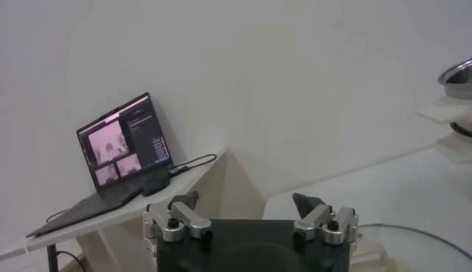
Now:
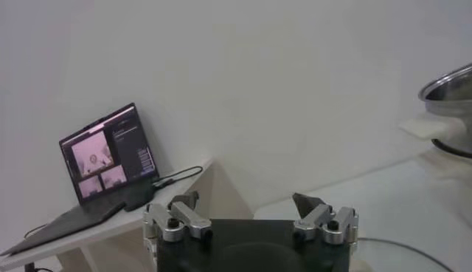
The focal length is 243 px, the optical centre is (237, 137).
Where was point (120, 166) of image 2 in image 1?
[135, 155]
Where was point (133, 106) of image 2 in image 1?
[148, 96]
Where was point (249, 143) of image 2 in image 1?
[262, 132]
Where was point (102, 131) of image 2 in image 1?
[117, 120]
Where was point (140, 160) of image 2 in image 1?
[154, 148]
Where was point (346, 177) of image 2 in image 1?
[360, 165]
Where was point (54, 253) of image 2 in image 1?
[74, 235]
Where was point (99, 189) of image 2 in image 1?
[115, 177]
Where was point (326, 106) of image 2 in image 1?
[340, 94]
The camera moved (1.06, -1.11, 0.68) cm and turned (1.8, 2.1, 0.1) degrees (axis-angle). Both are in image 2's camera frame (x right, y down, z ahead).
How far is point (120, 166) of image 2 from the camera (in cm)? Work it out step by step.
In image 1: (135, 155)
Lens distortion: small
Corrected for the turn = (135, 155) rotated by (-1.8, -2.1, -0.1) degrees = (124, 163)
Disparity in x = 124 - 120 = 4 px, too small to triangulate
Depth ≈ 83.4 cm
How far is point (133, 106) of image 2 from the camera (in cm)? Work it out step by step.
In image 1: (148, 96)
Lens distortion: small
Corrected for the turn = (148, 96) rotated by (-1.8, -2.1, -0.1) degrees = (138, 103)
Disparity in x = 138 - 133 = 5 px, too small to triangulate
Depth ≈ 79.9 cm
